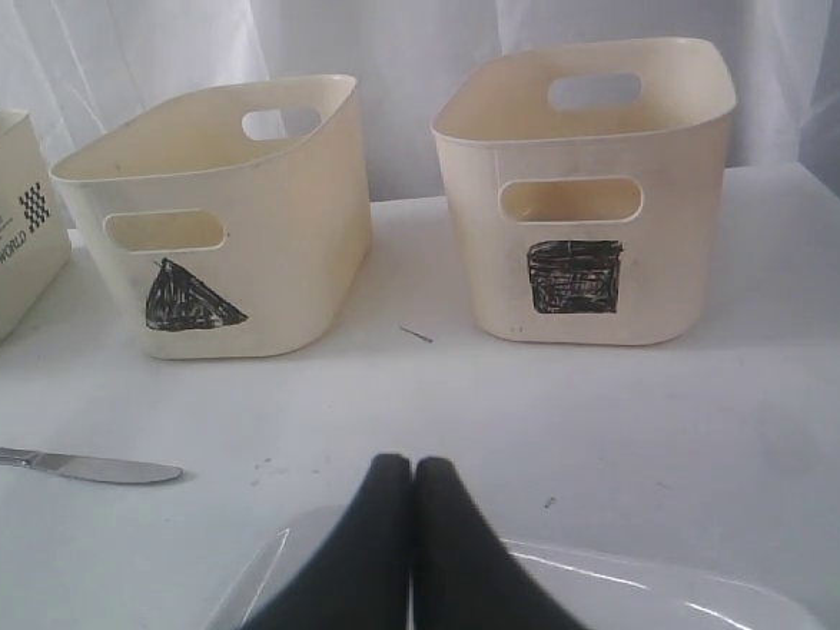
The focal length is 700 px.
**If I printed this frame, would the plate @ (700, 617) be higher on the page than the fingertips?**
Nope

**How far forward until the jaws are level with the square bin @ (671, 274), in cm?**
33.1 centimetres

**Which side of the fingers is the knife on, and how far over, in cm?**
22.5 centimetres left

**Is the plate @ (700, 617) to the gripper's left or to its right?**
Right

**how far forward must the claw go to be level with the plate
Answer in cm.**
14.7 centimetres

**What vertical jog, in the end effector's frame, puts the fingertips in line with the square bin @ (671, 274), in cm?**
5.7 centimetres down

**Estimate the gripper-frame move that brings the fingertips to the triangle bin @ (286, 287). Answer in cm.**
8.7 centimetres left / 8.5 centimetres down / 39.5 centimetres forward

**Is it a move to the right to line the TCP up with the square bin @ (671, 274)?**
Yep

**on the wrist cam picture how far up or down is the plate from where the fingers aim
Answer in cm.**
16.1 centimetres down

